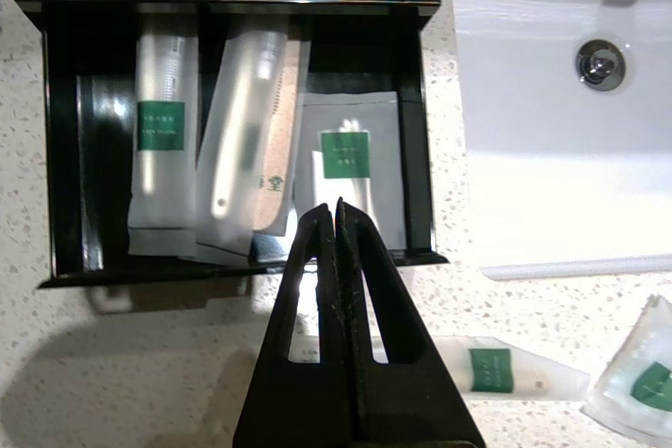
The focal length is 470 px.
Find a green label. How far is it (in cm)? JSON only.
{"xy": [343, 146], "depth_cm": 27.8}
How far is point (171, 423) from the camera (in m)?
0.278
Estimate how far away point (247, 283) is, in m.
0.289
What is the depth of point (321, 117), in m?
0.279
